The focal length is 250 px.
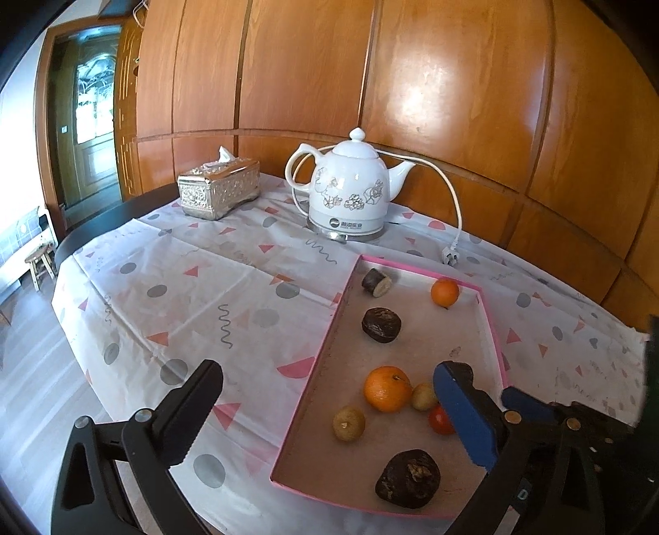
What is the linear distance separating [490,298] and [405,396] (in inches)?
10.40

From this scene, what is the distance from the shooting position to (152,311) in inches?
10.24

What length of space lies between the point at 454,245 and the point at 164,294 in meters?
0.468

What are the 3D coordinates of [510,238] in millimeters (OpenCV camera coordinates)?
(416, -110, 456)

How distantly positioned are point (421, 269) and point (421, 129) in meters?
0.328

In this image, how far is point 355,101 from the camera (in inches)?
17.88

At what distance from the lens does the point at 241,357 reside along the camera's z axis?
0.231 m

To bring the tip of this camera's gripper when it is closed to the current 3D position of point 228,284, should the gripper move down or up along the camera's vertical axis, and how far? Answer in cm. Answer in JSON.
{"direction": "up", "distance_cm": 3.7}

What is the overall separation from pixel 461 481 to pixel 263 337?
24.0 cm

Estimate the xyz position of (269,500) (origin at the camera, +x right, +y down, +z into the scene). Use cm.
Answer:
(-4.2, 15.6, 13.1)

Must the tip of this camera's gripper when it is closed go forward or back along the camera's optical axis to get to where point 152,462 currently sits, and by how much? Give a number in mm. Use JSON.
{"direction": "back", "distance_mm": 88}

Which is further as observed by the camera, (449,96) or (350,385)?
(449,96)

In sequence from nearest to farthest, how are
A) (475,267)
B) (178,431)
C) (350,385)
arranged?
1. (178,431)
2. (350,385)
3. (475,267)

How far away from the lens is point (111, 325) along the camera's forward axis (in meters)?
0.227

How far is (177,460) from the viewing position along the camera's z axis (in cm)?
5.8

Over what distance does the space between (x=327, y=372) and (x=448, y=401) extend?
0.150 m

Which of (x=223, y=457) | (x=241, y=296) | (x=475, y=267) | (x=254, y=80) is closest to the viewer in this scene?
(x=223, y=457)

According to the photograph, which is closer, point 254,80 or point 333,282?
point 333,282

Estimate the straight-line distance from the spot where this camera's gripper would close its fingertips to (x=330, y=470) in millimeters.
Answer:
106

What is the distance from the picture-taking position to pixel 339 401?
0.204m

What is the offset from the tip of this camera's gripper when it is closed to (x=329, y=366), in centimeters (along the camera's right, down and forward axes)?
(0.2, 4.1, 10.2)

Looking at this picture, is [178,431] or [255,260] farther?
[255,260]

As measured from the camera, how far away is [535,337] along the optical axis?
0.298 m

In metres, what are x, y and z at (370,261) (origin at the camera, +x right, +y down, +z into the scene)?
(0.061, -0.035, 0.349)

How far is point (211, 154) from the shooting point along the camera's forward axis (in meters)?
0.697

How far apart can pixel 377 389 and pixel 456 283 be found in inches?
8.71

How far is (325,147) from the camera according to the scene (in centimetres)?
49.8
